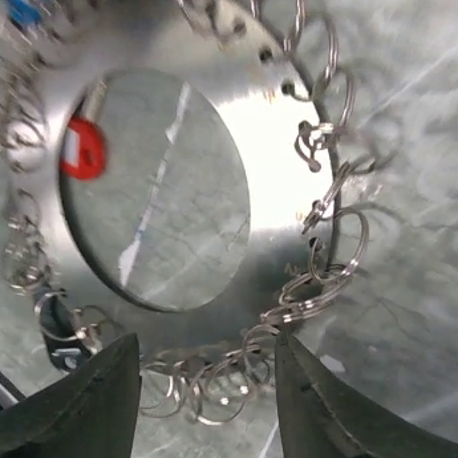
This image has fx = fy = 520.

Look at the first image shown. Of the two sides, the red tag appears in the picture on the left.
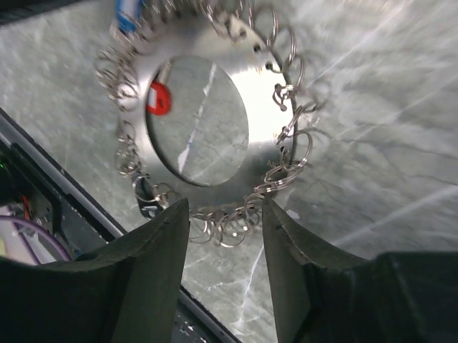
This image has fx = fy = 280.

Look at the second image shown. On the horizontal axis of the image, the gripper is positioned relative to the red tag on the right.
